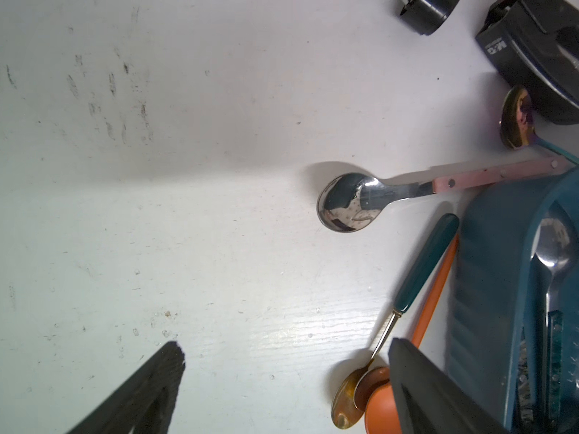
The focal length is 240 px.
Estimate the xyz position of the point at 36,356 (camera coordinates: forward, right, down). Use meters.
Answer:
(0.184, -0.190, 0.099)

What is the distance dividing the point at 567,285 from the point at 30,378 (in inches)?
17.74

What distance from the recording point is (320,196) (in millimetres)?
165

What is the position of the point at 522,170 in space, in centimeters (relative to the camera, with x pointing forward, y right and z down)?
(19.4, 18.7, -3.5)

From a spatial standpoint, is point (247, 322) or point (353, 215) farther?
point (247, 322)

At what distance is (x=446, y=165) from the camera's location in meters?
0.193

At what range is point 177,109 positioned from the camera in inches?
6.73

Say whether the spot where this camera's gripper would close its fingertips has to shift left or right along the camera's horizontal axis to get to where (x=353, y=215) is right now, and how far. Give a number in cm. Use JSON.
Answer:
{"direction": "right", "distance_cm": 4.3}

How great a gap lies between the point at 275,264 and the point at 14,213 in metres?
0.186

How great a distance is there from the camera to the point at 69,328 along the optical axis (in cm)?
18.3

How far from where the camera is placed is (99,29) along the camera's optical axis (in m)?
0.161

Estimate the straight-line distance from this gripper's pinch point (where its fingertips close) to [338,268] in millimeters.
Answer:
109

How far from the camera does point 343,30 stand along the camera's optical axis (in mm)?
174

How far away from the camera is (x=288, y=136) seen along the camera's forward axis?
180 mm

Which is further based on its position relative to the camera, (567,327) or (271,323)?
(567,327)

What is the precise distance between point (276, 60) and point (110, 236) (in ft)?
0.554

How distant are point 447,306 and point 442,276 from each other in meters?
0.030

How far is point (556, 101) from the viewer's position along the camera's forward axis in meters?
0.175

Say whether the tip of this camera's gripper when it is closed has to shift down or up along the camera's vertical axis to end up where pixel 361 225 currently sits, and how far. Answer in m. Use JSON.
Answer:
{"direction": "up", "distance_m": 0.044}

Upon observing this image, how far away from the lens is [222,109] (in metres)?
0.174

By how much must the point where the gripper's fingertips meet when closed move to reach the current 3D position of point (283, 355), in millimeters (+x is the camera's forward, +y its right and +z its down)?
(106, -6, 58)

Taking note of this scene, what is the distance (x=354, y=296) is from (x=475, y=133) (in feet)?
0.513

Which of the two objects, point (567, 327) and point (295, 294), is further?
point (567, 327)

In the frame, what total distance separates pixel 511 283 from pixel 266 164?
17.2cm

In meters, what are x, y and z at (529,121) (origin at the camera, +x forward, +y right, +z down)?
(0.190, 0.189, -0.070)
